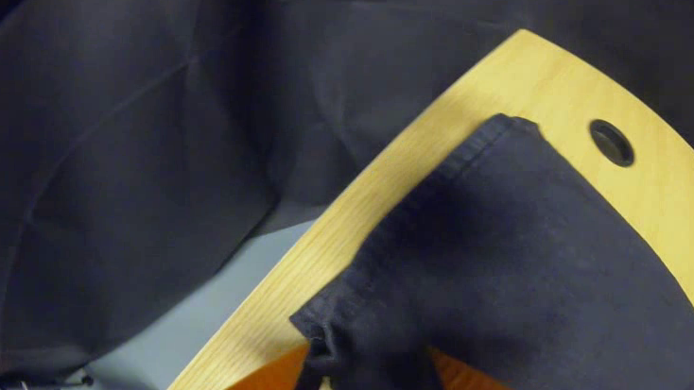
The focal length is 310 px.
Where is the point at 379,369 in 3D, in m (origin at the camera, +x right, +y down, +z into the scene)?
(0.014, 0.093, 0.119)

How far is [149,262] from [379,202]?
0.574m

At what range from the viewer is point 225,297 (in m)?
0.809

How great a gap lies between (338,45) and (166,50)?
0.835 feet

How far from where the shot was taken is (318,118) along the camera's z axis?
561 mm

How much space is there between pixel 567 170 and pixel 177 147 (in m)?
0.452

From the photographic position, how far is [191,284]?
2.488 ft

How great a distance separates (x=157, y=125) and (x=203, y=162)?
137 mm

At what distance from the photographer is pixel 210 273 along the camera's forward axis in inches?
31.34

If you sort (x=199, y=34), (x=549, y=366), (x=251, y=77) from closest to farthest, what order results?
(x=549, y=366) → (x=199, y=34) → (x=251, y=77)

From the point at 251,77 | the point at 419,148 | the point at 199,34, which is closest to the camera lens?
the point at 419,148

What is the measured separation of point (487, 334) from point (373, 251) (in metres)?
0.075

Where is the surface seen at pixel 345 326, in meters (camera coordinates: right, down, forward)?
(-0.002, 0.071, 0.131)

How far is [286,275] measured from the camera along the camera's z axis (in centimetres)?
15.0

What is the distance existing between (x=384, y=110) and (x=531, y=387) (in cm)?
50.7

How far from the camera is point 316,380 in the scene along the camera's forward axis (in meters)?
0.104

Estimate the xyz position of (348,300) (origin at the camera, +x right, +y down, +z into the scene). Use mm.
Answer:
(0, 57, 137)

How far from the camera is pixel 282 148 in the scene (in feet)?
1.984

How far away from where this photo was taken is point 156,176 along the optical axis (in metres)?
0.387

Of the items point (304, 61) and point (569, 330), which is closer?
point (569, 330)

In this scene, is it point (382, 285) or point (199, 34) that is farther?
point (199, 34)

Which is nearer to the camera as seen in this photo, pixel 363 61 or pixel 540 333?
pixel 540 333

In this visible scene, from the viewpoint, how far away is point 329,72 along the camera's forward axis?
0.467 m
